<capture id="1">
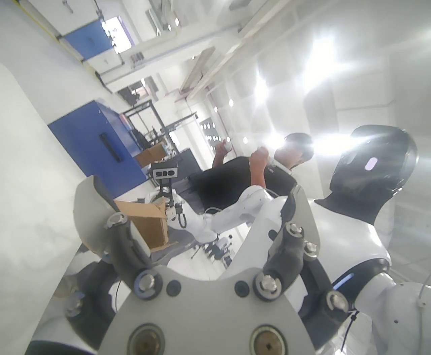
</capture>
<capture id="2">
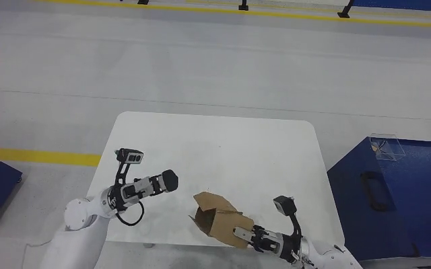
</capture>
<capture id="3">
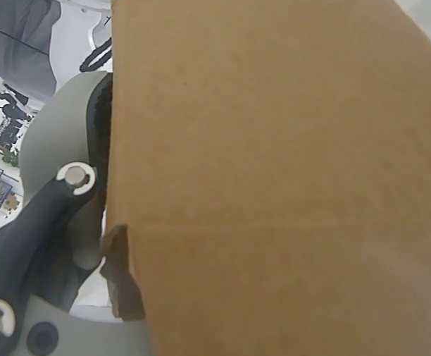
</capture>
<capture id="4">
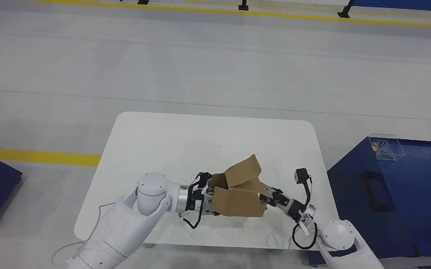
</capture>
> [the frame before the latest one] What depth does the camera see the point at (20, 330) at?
0.2 ft
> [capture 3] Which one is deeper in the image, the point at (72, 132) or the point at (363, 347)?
the point at (72, 132)
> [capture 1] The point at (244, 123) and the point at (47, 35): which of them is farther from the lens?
the point at (244, 123)
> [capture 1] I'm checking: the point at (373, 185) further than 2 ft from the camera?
no
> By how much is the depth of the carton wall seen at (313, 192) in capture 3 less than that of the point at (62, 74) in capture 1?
8.4 ft
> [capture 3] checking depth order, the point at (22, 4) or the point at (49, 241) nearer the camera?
the point at (49, 241)
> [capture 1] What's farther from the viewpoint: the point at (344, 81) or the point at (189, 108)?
the point at (189, 108)
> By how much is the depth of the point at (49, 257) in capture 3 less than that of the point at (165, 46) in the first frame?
16.2 ft
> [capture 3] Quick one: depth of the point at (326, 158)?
0.3 ft
